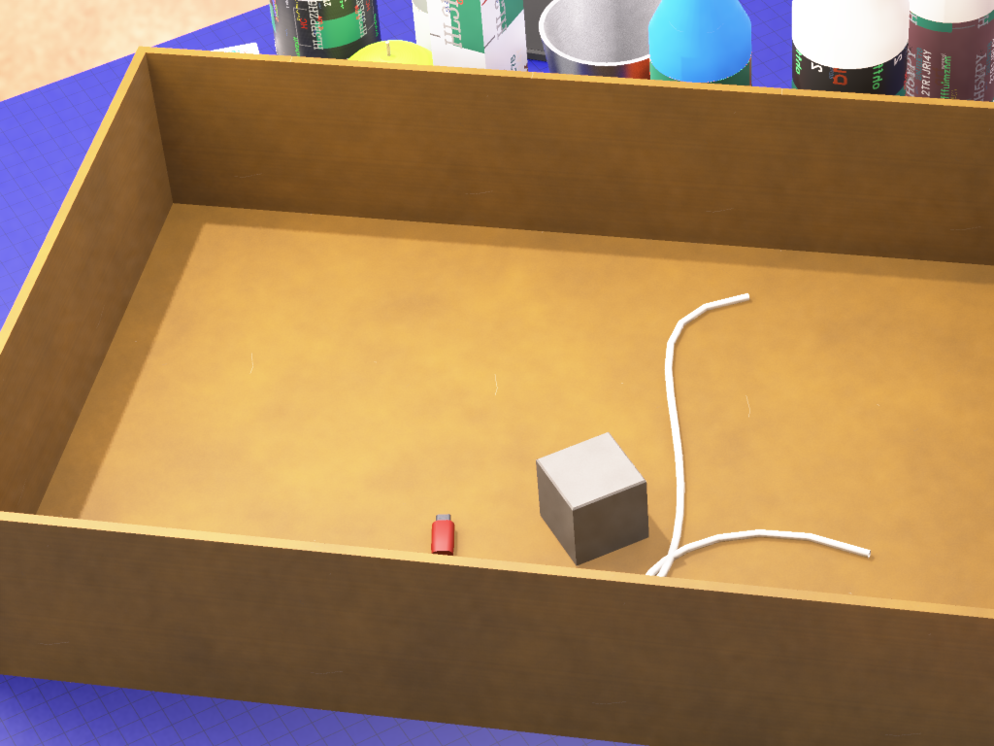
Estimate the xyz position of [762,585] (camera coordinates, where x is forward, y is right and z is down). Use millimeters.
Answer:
(1530, 142, 113)

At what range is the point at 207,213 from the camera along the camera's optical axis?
1.797m

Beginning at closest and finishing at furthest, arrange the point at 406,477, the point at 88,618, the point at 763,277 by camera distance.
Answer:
1. the point at 88,618
2. the point at 406,477
3. the point at 763,277

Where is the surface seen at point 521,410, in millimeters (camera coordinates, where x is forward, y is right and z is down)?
(1644, 14, 21)

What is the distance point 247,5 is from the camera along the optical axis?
3.150 m

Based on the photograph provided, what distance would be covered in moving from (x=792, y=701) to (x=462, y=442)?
298 millimetres

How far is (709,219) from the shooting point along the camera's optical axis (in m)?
1.729

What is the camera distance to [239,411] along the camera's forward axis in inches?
65.32

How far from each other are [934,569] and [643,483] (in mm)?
162

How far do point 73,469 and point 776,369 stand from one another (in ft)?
1.339

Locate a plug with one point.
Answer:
[443, 535]

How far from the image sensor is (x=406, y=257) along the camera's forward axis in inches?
68.96

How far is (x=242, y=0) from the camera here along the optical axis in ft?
10.359

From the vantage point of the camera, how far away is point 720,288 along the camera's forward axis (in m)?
1.711

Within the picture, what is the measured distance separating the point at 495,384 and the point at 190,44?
16.31 inches

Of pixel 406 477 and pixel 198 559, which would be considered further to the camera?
pixel 406 477

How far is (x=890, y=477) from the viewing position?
158.4cm

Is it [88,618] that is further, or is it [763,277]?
[763,277]
